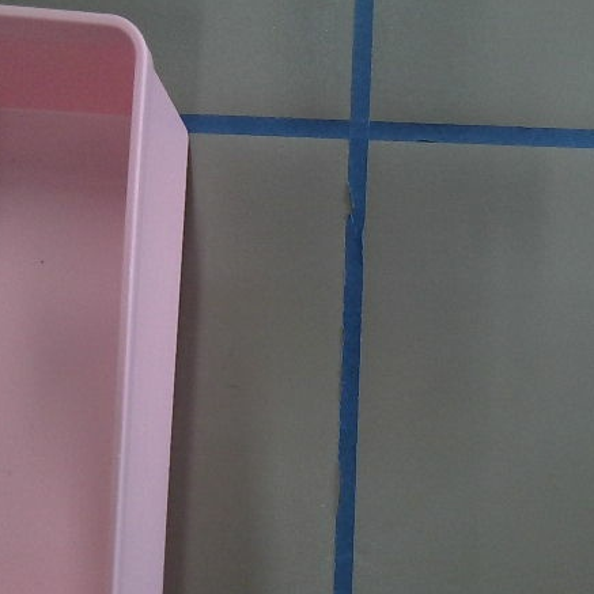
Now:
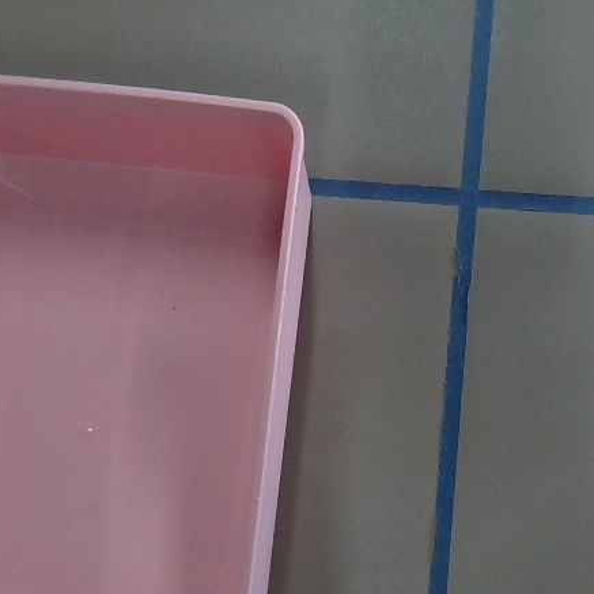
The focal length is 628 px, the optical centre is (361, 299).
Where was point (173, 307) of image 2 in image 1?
[41, 262]
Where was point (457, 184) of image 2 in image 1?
[346, 115]
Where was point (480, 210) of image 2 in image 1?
[371, 142]
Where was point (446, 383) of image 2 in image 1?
[344, 329]
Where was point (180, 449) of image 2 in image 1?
[59, 415]
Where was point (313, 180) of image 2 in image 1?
[189, 115]
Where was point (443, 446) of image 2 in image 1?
[344, 394]
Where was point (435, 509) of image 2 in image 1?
[338, 459]
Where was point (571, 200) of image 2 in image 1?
[466, 129]
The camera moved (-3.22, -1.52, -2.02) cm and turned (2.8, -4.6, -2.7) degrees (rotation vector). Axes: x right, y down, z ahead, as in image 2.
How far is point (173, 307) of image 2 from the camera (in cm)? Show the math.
Match in image 1: (41, 262)
Lens distortion: small
Corrected for the turn = (41, 262) rotated by (-2.8, 4.6, 2.7) degrees = (104, 280)
Shift in x = 104 - 173 = -69 px
Pixels from centre = 104 - 361 = -257 px
Depth = (focal length × move right - pixels from centre × move ahead) / shift = (628 × (-3.22) - (-257) × (-2.02)) / (-69) = (-2022.16 - 519.14) / (-69) = -2541.3 / (-69) = 36.8 cm
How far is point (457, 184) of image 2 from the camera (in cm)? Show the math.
Match in image 1: (346, 115)
Lens distortion: small
Corrected for the turn = (346, 115) rotated by (-2.8, 4.6, 2.7) degrees = (404, 148)
Shift in x = 404 - 457 = -53 px
Pixels from centre = 404 - 361 = 43 px
Depth = (focal length × move right - pixels from centre × move ahead) / shift = (628 × (-3.22) - 43 × (-2.02)) / (-53) = (-2022.16 - (-86.86)) / (-53) = -1935.3 / (-53) = 36.5 cm
